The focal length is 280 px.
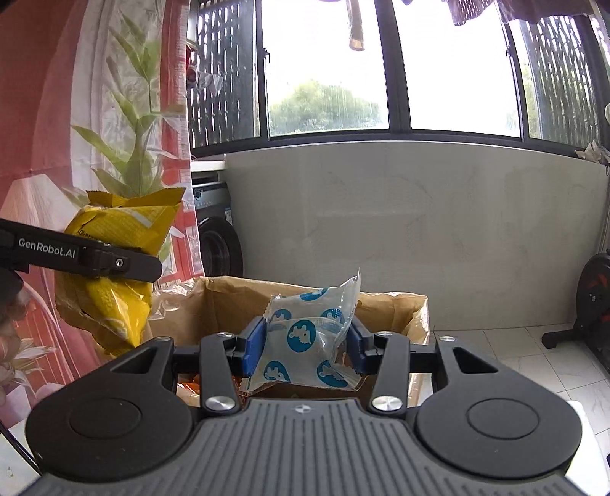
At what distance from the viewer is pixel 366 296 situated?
0.299m

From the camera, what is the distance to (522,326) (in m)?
1.247

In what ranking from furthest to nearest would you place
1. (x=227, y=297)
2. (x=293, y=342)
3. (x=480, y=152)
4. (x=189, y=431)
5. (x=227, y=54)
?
(x=227, y=54) → (x=480, y=152) → (x=227, y=297) → (x=293, y=342) → (x=189, y=431)

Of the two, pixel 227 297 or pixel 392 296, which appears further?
pixel 227 297

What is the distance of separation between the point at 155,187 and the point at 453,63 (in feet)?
5.019

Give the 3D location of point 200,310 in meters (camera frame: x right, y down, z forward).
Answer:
(-0.140, 0.078, 0.365)

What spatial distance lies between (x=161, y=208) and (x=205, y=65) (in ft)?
6.068

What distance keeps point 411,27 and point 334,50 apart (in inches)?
18.25

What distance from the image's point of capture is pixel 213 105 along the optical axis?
1548 mm

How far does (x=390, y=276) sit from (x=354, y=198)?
0.431 m

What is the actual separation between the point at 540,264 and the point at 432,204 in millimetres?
726

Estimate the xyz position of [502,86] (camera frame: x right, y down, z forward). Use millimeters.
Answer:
(1087, -904, 1074)

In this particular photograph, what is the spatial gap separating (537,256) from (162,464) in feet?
5.502

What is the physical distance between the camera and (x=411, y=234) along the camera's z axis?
1305mm

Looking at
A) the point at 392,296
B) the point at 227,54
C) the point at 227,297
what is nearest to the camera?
the point at 392,296

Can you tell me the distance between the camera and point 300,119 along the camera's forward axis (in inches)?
56.26

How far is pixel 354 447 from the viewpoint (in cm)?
4.3

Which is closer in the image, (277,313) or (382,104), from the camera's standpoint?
(277,313)

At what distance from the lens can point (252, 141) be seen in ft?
4.855

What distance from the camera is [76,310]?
0.140 metres

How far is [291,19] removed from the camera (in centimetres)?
123.9

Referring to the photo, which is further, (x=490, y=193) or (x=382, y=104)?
(x=382, y=104)

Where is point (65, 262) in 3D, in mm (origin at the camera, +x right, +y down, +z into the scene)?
(-134, 6, 119)
